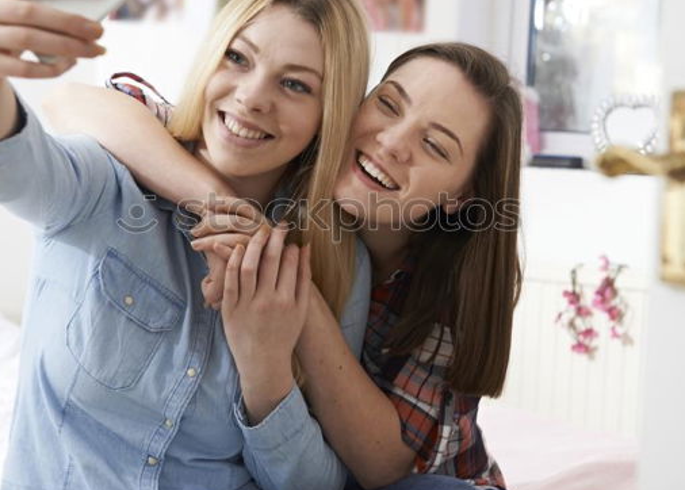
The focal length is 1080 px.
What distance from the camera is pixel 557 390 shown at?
93.4 inches

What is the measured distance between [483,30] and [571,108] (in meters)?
0.28

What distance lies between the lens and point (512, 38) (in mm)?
2600

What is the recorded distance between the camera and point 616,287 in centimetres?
226

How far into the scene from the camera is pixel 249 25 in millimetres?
975

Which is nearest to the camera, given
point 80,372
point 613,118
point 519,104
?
point 80,372

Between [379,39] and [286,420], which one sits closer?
[286,420]

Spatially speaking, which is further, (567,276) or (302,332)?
(567,276)

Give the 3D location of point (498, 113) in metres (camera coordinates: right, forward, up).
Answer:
(0.16, 1.09, 0.13)

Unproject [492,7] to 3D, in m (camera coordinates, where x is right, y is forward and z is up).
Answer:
(0.36, 2.61, 0.57)

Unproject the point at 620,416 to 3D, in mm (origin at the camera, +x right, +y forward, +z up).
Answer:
(574, 2263, -353)

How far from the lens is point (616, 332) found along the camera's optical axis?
7.38ft

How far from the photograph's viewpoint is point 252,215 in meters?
0.93

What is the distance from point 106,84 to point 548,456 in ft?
2.92

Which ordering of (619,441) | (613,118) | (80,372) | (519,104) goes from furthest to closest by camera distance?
(613,118)
(619,441)
(519,104)
(80,372)

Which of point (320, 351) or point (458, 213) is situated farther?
point (458, 213)

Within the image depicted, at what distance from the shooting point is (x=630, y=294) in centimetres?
225

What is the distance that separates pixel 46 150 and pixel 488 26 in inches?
76.8

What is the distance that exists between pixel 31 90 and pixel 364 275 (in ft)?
5.74

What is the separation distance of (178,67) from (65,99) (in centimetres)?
167

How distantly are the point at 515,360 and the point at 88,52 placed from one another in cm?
192

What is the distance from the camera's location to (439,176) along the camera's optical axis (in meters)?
1.04

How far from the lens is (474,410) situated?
1.13 m
